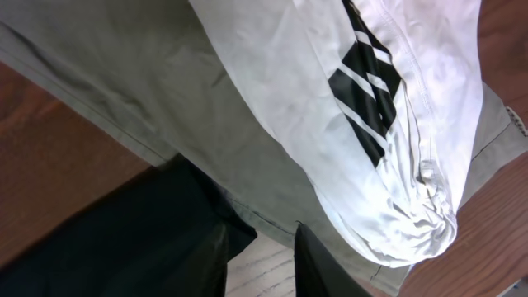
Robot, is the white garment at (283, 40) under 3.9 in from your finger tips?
no
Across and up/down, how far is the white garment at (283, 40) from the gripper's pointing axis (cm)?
1.7 cm to the right / 5.9 cm up
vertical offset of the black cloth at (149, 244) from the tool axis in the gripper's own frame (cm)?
11.4 cm down
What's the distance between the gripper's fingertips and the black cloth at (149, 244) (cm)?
19.2 cm
